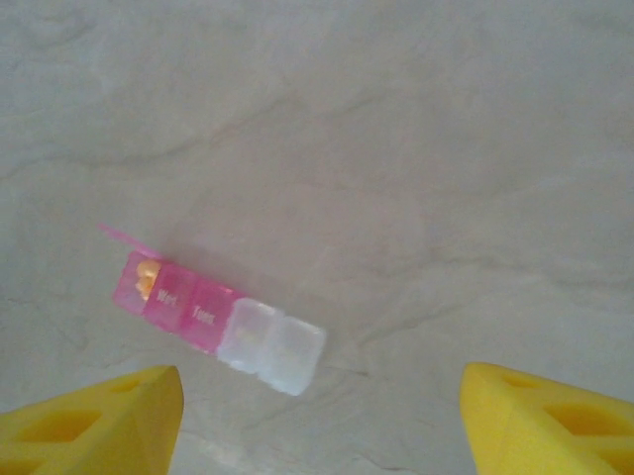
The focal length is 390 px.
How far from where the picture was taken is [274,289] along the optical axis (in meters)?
0.25

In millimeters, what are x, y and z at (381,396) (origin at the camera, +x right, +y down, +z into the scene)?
(41, 92, 227)

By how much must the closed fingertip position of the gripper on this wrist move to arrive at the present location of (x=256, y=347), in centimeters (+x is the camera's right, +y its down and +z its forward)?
(-3.4, 2.9, 13.5)

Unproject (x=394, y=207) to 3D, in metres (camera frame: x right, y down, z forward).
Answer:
(0.051, -0.019, 0.240)

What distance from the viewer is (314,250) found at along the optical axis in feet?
0.82

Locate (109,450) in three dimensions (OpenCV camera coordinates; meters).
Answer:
(-0.033, 0.035, 0.063)

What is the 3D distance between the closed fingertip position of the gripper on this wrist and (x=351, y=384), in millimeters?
151

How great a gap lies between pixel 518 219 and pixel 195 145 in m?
0.22

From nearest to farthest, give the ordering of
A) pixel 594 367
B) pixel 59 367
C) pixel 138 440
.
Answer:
pixel 138 440 → pixel 594 367 → pixel 59 367

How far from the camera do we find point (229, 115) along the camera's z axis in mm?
280

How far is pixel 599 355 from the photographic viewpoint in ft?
0.66

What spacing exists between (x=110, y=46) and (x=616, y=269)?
0.39m

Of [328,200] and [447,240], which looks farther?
[328,200]

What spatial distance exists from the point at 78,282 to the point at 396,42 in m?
0.29

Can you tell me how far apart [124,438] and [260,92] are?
25.0 cm

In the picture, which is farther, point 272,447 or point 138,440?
point 272,447

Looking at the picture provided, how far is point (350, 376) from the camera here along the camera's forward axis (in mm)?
233

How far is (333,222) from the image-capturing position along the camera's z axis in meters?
0.25

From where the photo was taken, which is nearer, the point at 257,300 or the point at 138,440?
the point at 138,440

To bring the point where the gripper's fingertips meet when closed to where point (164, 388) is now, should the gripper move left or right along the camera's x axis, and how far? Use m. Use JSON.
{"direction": "left", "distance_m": 0.034}

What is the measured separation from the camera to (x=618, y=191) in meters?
0.21

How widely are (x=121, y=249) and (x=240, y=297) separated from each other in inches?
4.53

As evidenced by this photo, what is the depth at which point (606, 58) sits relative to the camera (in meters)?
0.22

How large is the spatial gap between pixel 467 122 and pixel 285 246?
0.14 m

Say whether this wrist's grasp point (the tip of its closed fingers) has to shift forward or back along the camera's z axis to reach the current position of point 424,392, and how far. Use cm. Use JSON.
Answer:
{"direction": "forward", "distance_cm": 12.8}

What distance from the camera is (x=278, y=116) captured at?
269 millimetres

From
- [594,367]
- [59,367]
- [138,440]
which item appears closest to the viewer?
[138,440]
